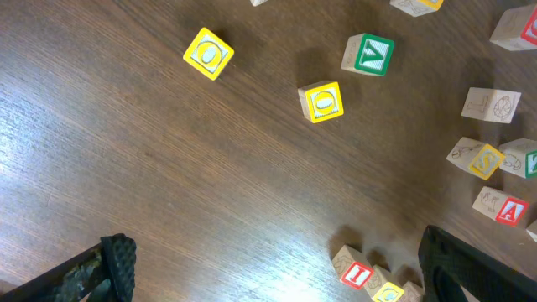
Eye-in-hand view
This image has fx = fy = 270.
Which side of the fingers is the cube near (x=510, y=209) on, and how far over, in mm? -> right 269 millimetres
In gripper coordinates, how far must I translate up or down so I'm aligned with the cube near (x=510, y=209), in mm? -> down 118 millimetres
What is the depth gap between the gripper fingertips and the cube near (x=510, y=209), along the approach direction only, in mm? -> 171 millimetres
